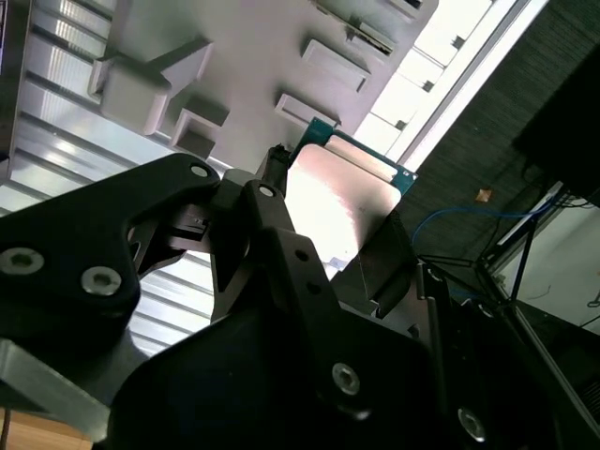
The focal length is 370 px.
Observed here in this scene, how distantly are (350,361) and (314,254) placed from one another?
3.1cm

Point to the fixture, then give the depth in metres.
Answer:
[252, 48], 0.298 metres

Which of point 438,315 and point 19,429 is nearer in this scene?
point 438,315

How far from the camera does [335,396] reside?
61 millimetres

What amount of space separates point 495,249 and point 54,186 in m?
1.29

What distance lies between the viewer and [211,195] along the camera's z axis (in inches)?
4.34

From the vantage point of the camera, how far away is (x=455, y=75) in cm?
31.3

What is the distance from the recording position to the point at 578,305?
139.7 centimetres

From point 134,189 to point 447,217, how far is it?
4.513 ft

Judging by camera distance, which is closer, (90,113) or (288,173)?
(288,173)

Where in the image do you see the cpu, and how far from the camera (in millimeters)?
(343, 201), 151 millimeters

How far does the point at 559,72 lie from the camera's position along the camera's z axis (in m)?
1.07

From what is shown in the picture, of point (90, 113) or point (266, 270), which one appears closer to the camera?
point (266, 270)

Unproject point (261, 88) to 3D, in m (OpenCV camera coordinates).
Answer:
(-0.032, -0.113, 0.314)

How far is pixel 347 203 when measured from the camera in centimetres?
15.1

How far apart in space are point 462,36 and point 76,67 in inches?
12.60

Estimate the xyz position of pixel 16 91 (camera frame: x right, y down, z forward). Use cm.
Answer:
(-23.6, -10.9, 30.7)

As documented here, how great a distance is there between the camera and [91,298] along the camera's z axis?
62 mm

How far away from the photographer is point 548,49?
104.6cm
